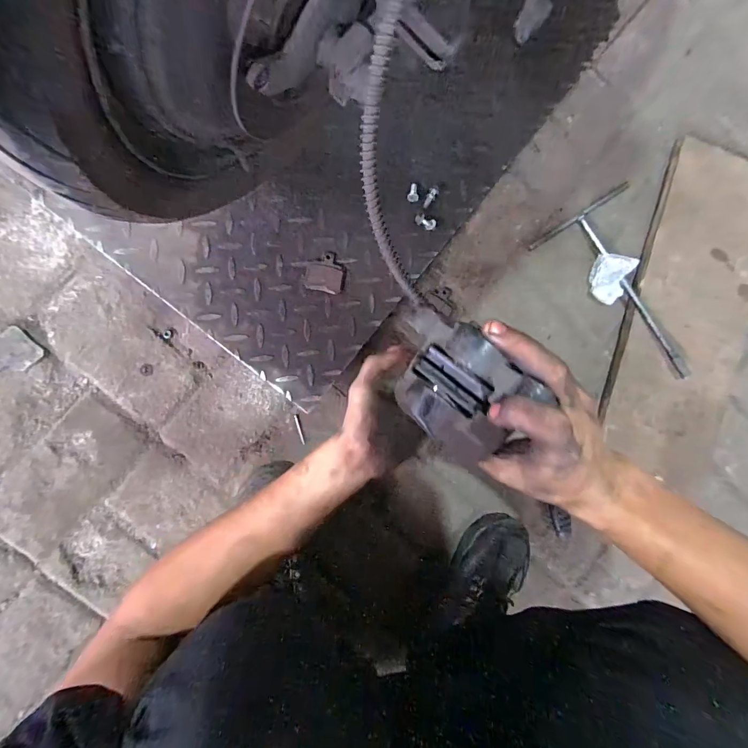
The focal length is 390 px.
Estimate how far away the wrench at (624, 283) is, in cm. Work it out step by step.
Opposite edges: (620, 184), (684, 378)
True size across the view ≈ 32.0 cm
Apparent size = sqrt((684 - 620)^2 + (378 - 184)^2) = 204 px
Distance = focal length * true size / apparent size = 390 * 32.0 / 204 = 61.2 cm
